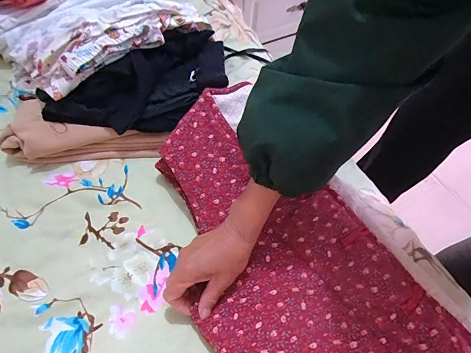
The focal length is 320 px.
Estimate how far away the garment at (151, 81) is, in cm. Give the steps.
Opposite edges: (47, 121), (222, 43)
True span ≈ 31.1 cm
Span in pixels = √((222 − 47)² + (121 − 43)²) = 192 px
Depth = focal length × true span / span in pixels = 320 × 31.1 / 192 = 51.8 cm
